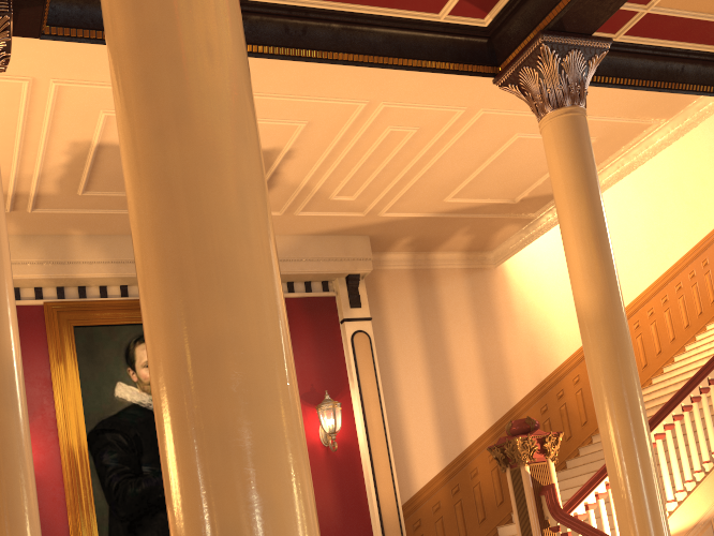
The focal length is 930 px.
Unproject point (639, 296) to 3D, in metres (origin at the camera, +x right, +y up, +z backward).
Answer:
(4.19, -0.43, -13.98)

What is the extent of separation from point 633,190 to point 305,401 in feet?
21.7

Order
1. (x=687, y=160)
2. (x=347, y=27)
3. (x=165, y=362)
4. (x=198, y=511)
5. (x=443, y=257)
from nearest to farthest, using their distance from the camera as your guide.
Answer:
(x=198, y=511)
(x=165, y=362)
(x=347, y=27)
(x=443, y=257)
(x=687, y=160)

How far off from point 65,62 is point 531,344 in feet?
25.0

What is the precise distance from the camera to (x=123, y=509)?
9.68m

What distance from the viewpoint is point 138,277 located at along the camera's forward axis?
2288 millimetres

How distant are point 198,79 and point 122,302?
8513 mm

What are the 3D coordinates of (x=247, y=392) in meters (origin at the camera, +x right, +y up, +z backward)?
(-0.25, -0.28, -2.10)

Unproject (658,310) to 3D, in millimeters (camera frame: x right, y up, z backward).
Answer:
(4509, -635, -14038)

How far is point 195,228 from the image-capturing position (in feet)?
7.28

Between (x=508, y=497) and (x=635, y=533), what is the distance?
5642 mm

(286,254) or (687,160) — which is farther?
(687,160)

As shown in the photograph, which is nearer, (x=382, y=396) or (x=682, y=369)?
(x=382, y=396)

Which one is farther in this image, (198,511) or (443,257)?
(443,257)

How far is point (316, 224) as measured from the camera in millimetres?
11113

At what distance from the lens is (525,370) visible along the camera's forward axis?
41.7 ft

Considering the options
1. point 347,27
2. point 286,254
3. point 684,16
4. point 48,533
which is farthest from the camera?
point 286,254

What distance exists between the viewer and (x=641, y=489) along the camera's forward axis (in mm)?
6411

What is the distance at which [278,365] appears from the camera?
219 cm

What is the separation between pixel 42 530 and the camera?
931 centimetres

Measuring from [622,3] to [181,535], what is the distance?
609 centimetres

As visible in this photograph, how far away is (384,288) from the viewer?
40.3 feet

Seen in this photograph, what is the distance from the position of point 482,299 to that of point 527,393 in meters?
1.43
